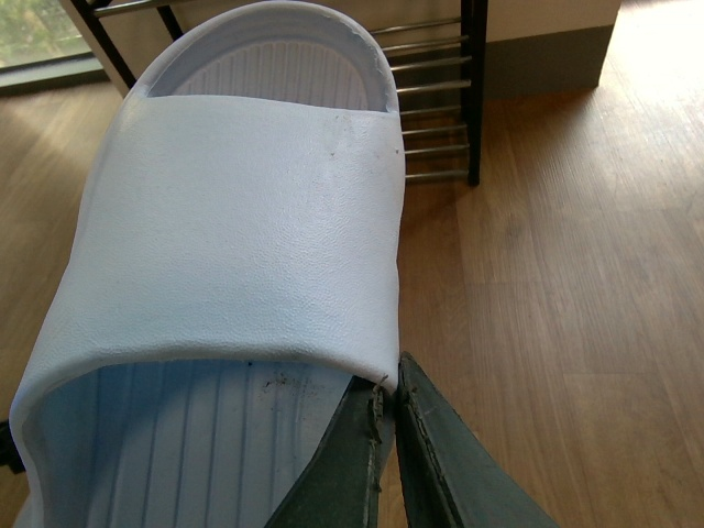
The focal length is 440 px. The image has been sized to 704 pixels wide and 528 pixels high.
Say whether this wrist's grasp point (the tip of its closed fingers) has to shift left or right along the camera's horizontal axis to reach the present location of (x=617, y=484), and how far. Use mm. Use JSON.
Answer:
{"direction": "right", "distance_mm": 271}

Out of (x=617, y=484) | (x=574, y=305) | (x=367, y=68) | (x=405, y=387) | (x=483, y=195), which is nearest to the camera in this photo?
(x=405, y=387)

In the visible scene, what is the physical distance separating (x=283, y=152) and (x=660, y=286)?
2.067ft

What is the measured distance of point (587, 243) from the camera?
62.3cm

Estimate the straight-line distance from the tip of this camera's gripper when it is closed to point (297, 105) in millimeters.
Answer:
69

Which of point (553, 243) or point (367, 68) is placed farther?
point (553, 243)

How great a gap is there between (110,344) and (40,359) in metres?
0.017

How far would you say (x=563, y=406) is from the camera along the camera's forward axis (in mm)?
506

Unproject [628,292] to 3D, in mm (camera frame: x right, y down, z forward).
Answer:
(363, 30, 571)

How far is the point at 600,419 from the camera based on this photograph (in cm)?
49.3

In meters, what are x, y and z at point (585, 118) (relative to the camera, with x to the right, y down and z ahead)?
(0.414, -0.268, 0.771)

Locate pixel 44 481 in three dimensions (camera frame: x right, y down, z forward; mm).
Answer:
(-66, 46, 94)

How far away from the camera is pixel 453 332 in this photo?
582 millimetres

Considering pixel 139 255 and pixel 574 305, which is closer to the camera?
pixel 139 255

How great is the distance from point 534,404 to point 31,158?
3.952 feet

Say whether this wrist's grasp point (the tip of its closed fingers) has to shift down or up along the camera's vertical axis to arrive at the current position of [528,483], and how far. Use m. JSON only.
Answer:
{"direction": "down", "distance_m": 0.209}

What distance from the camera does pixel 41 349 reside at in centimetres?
8.3

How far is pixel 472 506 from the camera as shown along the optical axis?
5.9 centimetres

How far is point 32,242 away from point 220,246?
987mm

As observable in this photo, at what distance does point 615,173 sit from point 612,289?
0.726 feet

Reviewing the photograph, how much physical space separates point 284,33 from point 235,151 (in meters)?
0.054

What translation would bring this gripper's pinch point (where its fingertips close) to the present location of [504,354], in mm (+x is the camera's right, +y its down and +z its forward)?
(185, 86, 452)

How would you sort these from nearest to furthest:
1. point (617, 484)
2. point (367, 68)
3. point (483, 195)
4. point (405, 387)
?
1. point (405, 387)
2. point (367, 68)
3. point (617, 484)
4. point (483, 195)

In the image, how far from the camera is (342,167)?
10.3 centimetres

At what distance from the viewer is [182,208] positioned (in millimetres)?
93

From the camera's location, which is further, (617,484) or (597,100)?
(597,100)

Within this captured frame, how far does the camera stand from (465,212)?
0.692m
